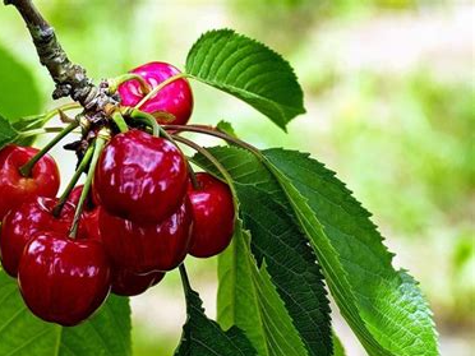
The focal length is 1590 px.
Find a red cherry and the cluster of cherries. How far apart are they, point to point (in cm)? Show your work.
Red cherry: at (141, 178), depth ≈ 41.2 cm
Cluster of cherries: at (109, 213), depth ≈ 42.8 cm
Offset in the image plane ≈ 1.2 cm
Depth offset = 42.8 - 41.2 = 1.6 cm
Total distance = √(offset in the image plane² + depth offset²) = √(1.2² + 1.6²) = 2.0 cm
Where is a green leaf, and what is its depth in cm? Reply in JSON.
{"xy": [372, 295], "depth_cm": 44.9}
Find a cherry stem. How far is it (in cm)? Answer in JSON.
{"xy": [88, 181], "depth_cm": 44.2}
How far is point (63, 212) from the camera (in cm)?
44.8
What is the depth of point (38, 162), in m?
0.459
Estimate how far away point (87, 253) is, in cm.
43.6
